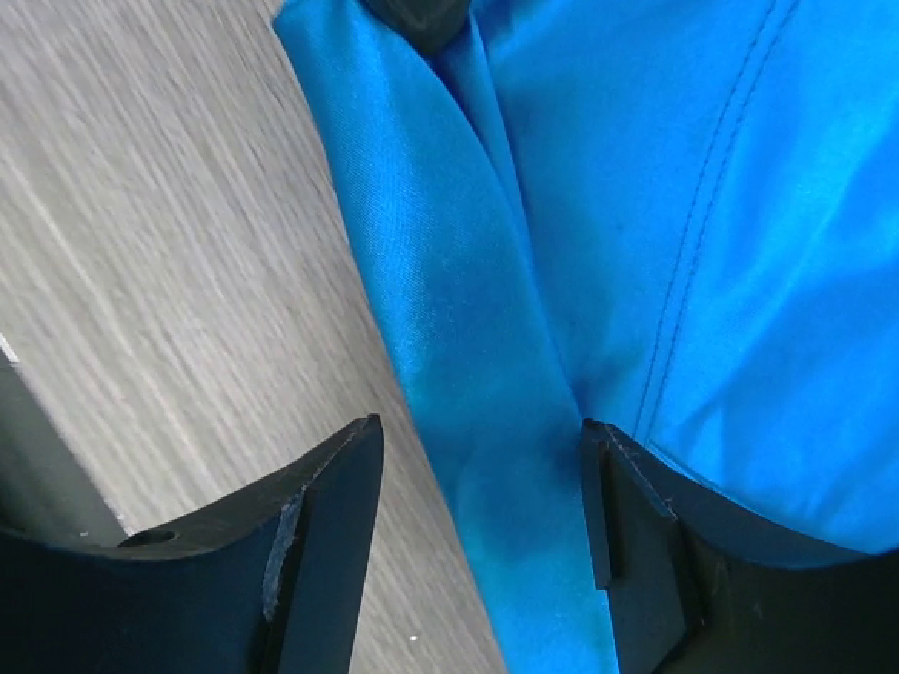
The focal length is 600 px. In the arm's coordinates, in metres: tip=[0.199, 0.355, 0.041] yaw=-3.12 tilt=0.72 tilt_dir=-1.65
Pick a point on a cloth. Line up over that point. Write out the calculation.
Cloth: at (684, 223)
Where the gripper would land: (480, 430)
Gap right in the image ≈ 0.058 m
Gap up in the image ≈ 0.056 m
Image right, in the arm's axes = (cos(yaw), sin(yaw)) = (cos(-3.12), sin(-3.12)) = (-1.000, -0.022)
Image up, in the arm's axes = (-sin(yaw), cos(yaw)) = (0.022, -1.000)
Move = gap right · image right + gap up · image up = 0.058 · (-1.000, -0.022) + 0.056 · (0.022, -1.000) = (-0.057, -0.057) m
Goal = tip + move = (0.199, 0.355) + (-0.057, -0.057) = (0.142, 0.298) m
Length of the move = √((-0.057)² + (-0.057)²) = 0.081 m
Lined up before the move (within 0.02 m)? 0.081 ≥ 0.02, so no
